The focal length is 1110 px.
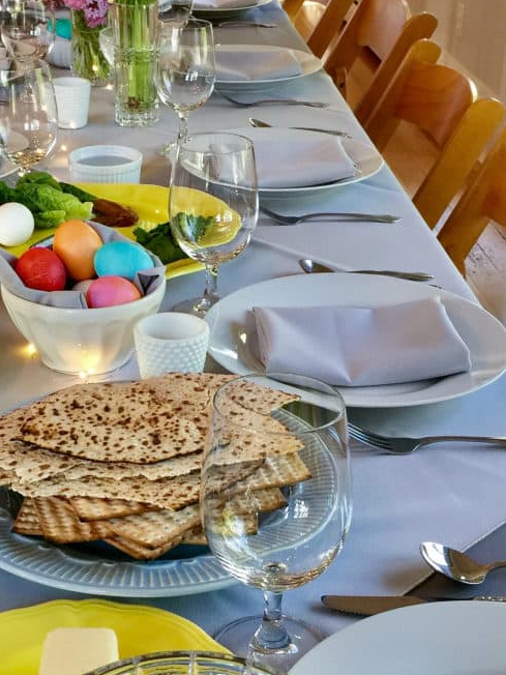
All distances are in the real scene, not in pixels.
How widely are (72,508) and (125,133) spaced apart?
118cm

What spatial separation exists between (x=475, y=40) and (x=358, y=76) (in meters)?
0.93

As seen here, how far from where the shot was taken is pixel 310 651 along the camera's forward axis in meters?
0.63

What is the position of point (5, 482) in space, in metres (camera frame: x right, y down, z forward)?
(-0.17, 0.10, 0.74)

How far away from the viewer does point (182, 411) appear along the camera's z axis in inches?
32.0

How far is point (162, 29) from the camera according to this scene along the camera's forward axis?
187 centimetres

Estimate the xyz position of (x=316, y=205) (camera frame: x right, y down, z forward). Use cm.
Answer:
(8, -18, 151)

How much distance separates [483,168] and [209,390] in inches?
39.6

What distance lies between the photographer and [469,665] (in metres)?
0.66

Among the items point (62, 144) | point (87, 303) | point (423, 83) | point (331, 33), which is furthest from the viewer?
point (331, 33)

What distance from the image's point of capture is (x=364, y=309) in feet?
3.55

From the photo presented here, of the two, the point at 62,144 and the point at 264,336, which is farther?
the point at 62,144

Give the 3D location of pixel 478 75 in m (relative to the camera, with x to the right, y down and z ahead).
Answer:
(0.97, -1.13, 4.91)

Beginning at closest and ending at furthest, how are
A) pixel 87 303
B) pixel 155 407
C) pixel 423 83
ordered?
pixel 155 407 < pixel 87 303 < pixel 423 83

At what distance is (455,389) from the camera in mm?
986

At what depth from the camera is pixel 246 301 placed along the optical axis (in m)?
1.12

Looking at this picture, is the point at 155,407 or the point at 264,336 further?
the point at 264,336

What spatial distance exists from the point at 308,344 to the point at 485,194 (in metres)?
0.77

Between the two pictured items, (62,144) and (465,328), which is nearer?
(465,328)

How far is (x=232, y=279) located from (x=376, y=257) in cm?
19

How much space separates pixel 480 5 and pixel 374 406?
14.1 ft

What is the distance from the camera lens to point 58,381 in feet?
3.36

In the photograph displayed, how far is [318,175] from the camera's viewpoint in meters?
1.53
